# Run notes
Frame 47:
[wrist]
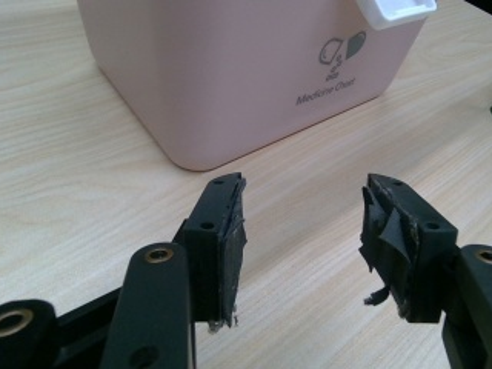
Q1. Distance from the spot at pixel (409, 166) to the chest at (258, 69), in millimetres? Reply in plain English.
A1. A straight line from the chest at (258, 69) to the spot at pixel (409, 166) would be 139 mm long.

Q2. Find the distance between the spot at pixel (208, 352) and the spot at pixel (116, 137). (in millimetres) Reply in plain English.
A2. Going straight from the spot at pixel (208, 352) to the spot at pixel (116, 137) covers 140 mm.

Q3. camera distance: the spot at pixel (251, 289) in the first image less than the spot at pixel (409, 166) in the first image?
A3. Yep.

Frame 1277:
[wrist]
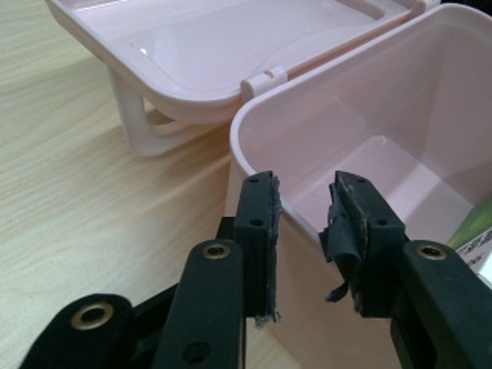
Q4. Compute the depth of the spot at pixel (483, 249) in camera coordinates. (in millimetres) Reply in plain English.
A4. The spot at pixel (483, 249) appears at a camera distance of 156 mm.

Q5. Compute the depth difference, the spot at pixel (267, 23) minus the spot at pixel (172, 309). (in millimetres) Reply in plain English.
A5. The front-to-back separation from the spot at pixel (172, 309) back to the spot at pixel (267, 23) is 171 mm.

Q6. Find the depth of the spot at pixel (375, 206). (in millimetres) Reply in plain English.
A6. The spot at pixel (375, 206) is at a depth of 81 mm.

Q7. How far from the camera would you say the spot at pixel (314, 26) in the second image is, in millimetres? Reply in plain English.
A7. The spot at pixel (314, 26) in the second image is at a depth of 230 mm.

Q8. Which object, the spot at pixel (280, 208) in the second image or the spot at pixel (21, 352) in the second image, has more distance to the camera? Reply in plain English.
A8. In terms of distance to the camera, between the spot at pixel (280, 208) in the second image and the spot at pixel (21, 352) in the second image the larger belongs to the spot at pixel (21, 352) in the second image.

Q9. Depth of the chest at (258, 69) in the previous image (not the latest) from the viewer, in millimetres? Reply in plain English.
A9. The distance between the lens and the chest at (258, 69) in the previous image (not the latest) is 164 mm.

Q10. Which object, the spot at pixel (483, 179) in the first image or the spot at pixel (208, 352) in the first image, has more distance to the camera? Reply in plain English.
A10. Of the spot at pixel (483, 179) in the first image and the spot at pixel (208, 352) in the first image, the more distant from the viewpoint is the spot at pixel (483, 179) in the first image.

